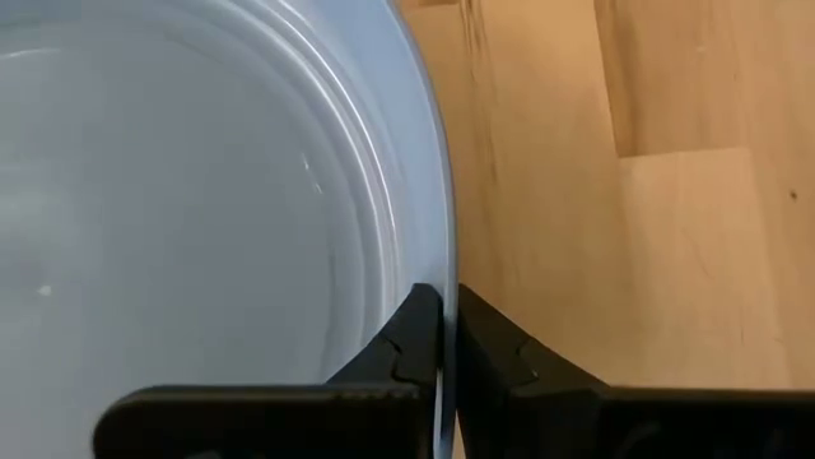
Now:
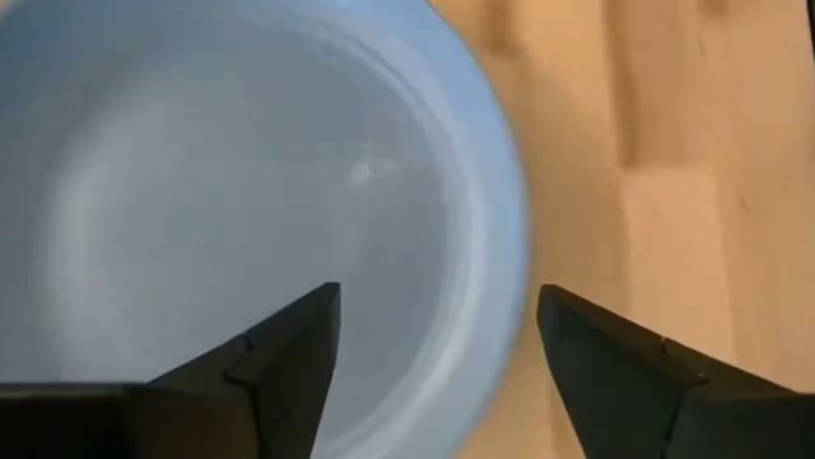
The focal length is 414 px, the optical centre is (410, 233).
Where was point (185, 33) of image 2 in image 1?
out of view
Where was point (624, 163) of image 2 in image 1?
[616, 142]
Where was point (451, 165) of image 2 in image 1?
[362, 160]
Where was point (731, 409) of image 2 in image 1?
on the gripper
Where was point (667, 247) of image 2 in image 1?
[685, 261]
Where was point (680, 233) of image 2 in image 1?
[702, 239]
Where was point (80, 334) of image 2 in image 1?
out of view
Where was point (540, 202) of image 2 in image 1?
[498, 206]
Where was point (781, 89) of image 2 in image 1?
out of view
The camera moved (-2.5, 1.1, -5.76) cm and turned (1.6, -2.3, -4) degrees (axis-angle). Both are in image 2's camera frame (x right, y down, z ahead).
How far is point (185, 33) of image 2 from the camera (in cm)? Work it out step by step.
Match in image 1: out of view, so can't triangulate
Depth ≈ 18.6 cm
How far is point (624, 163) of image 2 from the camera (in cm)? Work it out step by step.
Match in image 1: (616, 142)
Lens distortion: small
With the camera's turn undone = (616, 142) rotated by (-1.6, 2.3, 4) degrees = (642, 168)
Shift in x = 642 - 624 = 18 px
Pixels from centre = 642 - 410 = 232 px
Depth = (focal length · move right - pixels from centre · move ahead) / shift = (414 · (-2.5) - 232 · (-5.76)) / 18 = (-1035 - (-1336.32)) / 18 = 301.32 / 18 = 16.7 cm
